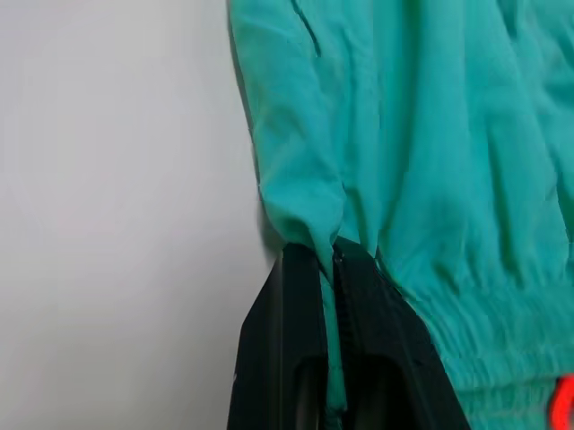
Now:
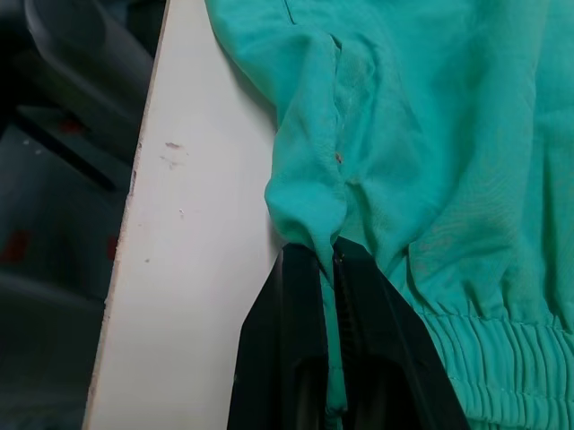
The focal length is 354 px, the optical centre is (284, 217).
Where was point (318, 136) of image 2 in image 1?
moved
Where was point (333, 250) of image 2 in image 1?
on the gripper
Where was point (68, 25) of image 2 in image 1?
out of view
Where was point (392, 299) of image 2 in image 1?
on the gripper
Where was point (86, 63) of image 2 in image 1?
out of view
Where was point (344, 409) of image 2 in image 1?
on the gripper
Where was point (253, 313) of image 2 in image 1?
on the gripper
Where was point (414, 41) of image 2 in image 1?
out of view
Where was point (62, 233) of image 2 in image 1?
out of view
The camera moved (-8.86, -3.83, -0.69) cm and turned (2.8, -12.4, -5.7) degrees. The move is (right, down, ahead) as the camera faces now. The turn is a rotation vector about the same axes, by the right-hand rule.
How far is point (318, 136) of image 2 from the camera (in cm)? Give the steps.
Match in image 1: it moved, so can't triangulate
Depth by eye: about 9.9 cm
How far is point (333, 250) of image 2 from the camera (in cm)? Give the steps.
Match in image 1: it moves with the camera, so can't triangulate
Depth by eye: about 8.7 cm
